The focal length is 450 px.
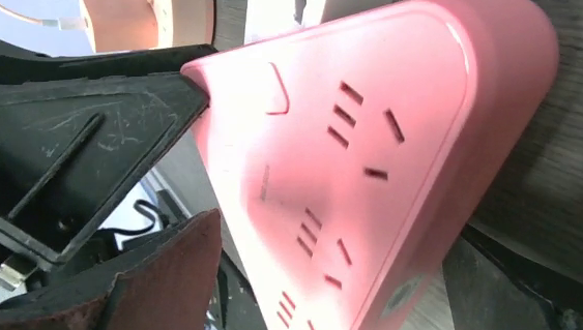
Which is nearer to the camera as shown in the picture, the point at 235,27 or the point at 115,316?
the point at 115,316

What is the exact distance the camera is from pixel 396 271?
0.360 feet

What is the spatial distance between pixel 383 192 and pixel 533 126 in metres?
0.054

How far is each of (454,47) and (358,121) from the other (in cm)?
3.0

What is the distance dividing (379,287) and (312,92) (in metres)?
0.052

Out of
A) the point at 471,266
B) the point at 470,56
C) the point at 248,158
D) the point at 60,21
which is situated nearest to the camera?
the point at 470,56

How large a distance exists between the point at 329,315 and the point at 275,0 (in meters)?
0.111

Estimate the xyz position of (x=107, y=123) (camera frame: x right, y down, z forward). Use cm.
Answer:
(-6.4, -1.4, 16.5)

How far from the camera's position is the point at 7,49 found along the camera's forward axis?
20.4cm

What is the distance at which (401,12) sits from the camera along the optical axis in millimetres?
83

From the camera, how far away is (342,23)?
0.326ft

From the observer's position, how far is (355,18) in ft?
0.314

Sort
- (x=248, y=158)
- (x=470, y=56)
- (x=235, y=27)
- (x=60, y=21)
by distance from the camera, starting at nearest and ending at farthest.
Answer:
(x=470, y=56) → (x=248, y=158) → (x=235, y=27) → (x=60, y=21)

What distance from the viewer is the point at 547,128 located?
116 millimetres

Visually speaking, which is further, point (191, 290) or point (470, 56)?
point (191, 290)

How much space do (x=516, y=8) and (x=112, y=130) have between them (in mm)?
136

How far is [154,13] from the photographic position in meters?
0.325

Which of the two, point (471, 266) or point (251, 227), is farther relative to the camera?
point (251, 227)

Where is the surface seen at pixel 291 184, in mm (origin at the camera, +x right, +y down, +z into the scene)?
(0, 6, 133)

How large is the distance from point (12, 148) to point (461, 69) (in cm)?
15.9

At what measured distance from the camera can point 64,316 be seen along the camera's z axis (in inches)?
2.78

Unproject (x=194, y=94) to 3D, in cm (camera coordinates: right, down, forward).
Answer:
(-3.3, -2.4, 16.0)

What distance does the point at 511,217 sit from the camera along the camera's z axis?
132 millimetres
